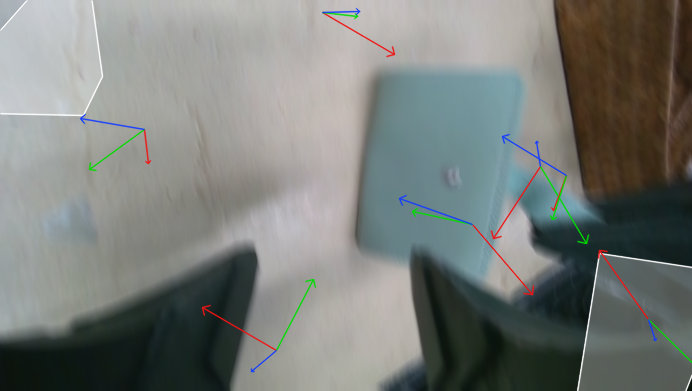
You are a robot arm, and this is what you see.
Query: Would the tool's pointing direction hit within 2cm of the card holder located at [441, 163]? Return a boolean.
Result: false
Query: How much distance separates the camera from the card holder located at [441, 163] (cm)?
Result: 18.5
